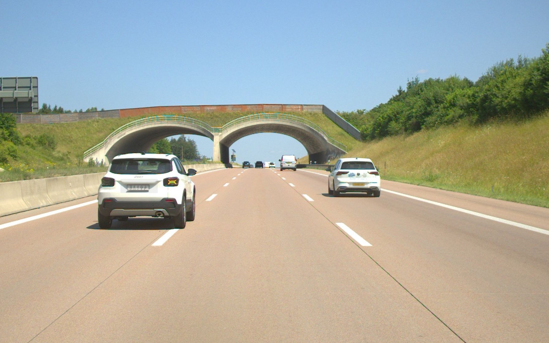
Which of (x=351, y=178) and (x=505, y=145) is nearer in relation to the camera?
(x=351, y=178)

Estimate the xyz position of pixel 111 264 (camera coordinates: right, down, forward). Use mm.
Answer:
(-2237, 1275, 14515)

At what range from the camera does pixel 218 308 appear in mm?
10456

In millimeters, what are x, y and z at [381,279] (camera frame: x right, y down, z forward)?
(1308, 1316, 12955)

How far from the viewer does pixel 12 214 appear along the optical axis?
25.9m

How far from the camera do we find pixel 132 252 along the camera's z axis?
16356mm

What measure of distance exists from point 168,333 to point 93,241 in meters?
9.56

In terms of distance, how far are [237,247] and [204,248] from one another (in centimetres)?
59

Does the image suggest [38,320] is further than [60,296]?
No

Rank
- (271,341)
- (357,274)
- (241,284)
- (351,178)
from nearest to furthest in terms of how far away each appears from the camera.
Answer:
1. (271,341)
2. (241,284)
3. (357,274)
4. (351,178)

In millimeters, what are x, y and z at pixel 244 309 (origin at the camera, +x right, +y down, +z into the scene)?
(-297, 1360, 10500)

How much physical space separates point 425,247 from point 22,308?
8739 mm

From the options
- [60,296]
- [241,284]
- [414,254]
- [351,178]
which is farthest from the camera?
[351,178]

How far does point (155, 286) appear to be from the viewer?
40.0 feet

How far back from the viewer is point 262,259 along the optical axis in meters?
15.4

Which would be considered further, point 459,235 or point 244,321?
point 459,235

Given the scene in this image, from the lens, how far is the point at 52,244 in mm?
17663

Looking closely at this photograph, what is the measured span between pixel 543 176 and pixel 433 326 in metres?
37.3

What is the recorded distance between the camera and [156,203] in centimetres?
1913

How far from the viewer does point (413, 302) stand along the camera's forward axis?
35.9 ft

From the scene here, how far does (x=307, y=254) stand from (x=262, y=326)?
672 centimetres

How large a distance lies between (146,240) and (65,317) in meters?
8.73

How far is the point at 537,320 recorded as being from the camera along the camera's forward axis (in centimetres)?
990
